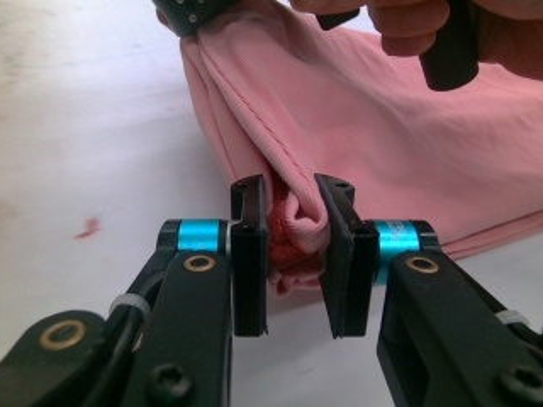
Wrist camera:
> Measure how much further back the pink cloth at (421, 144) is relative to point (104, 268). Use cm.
Close to 4.6 cm.
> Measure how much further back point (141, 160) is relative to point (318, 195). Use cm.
Close to 9.0 cm.
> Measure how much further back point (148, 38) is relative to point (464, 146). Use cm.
Close to 8.6 cm.
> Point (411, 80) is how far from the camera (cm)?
Estimated at 22.2 cm.
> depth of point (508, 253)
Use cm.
It's 16.5 cm away.
